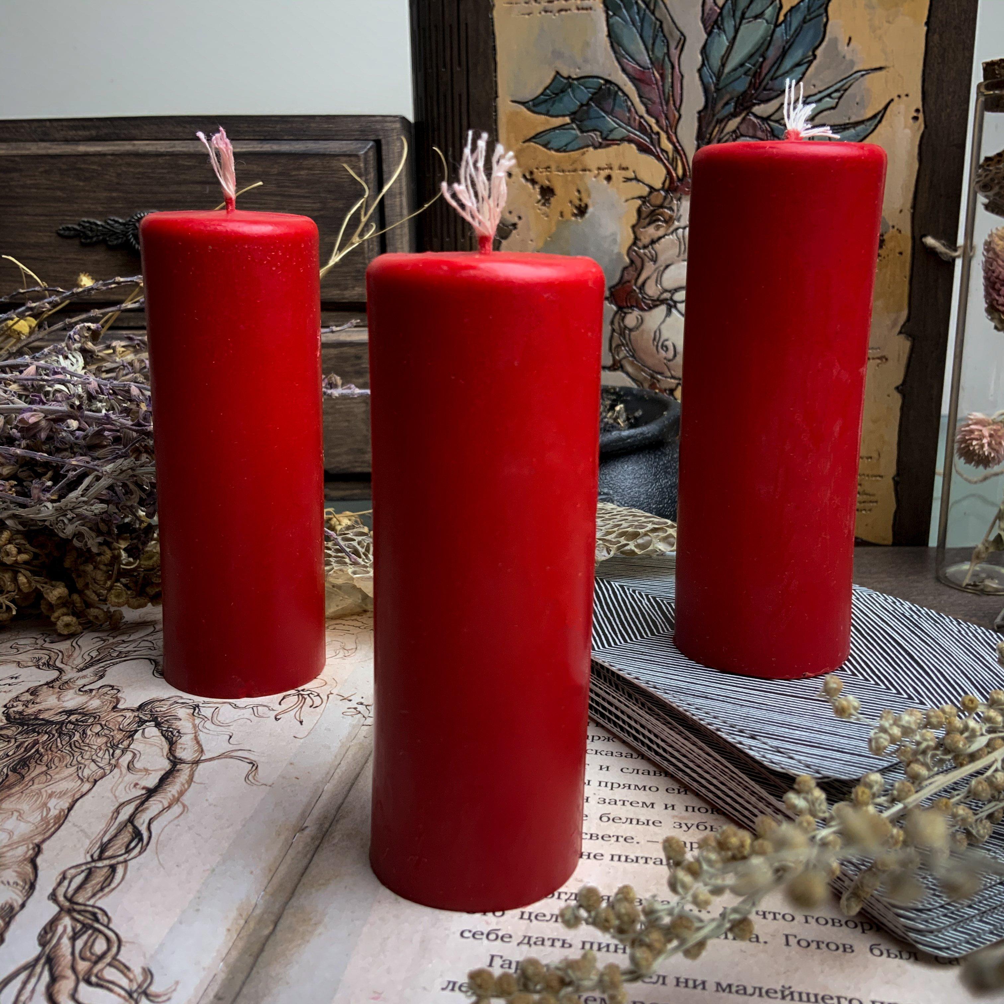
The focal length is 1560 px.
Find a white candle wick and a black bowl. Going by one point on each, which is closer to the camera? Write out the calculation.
White candle wick: pixel (481, 189), depth: about 28.9 cm
Black bowl: pixel (640, 451), depth: about 49.4 cm
Compare the depths: 28.9 < 49.4
Answer: white candle wick
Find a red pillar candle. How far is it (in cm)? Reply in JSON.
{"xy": [482, 569], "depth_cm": 29.0}
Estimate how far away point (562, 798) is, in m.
0.304
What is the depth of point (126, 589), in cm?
41.3
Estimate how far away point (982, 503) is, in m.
0.457
